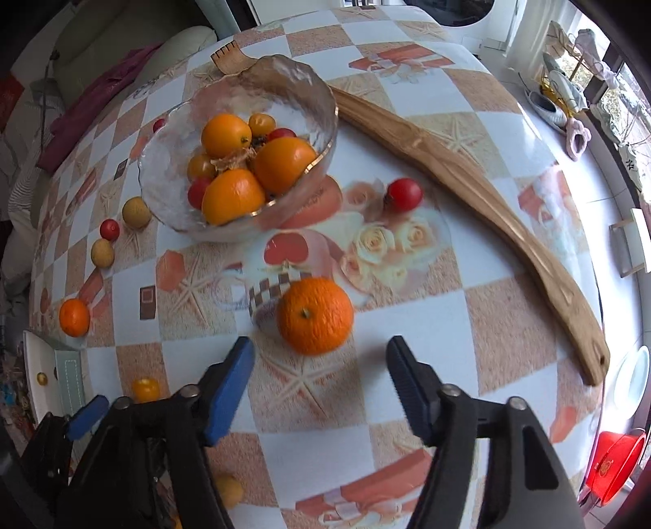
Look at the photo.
Distance from camera to point (393, 458): does it exceed 30cm? Return a boolean.
false
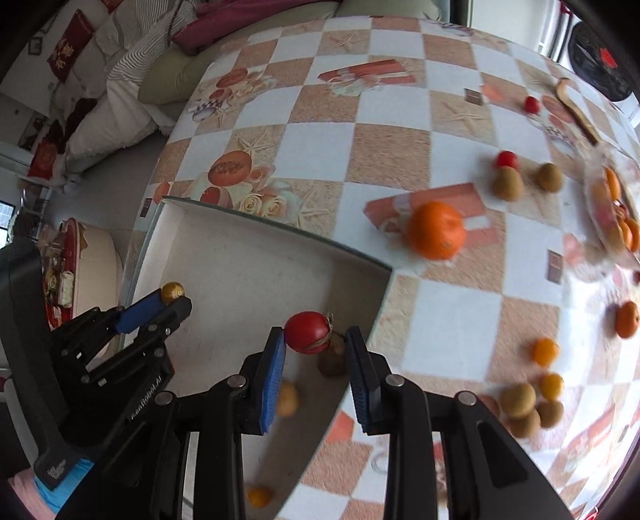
Distance from camera to point (501, 281): does it exceed 20cm? Return a boolean.
false
